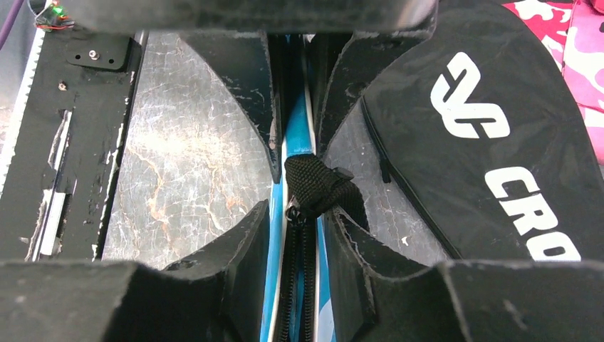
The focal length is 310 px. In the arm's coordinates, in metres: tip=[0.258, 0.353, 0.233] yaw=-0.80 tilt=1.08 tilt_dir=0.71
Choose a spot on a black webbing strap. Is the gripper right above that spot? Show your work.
Black webbing strap: at (323, 189)
Spot straight below the gripper: (297, 206)
Offset right in the picture ≈ 0.010 m
Offset up in the picture ≈ 0.006 m
Picture right, in the arm's axes = (cos(yaw), sin(yaw)) = (cos(-0.80), sin(-0.80)) = (0.697, -0.717)
Picture up, in the arm's axes = (-sin(yaw), cos(yaw)) = (0.717, 0.697)
Move = offset right × picture right + offset up × picture up = 0.010 × (0.697, -0.717) + 0.006 × (0.717, 0.697) = (0.011, -0.003) m
Goal = tip + move = (0.258, 0.353) + (0.011, -0.003) = (0.269, 0.350) m
Length of the move = √(0.011² + (-0.003)²) = 0.011 m
Lined up (within 0.02 m)? 0.011 < 0.02, so yes
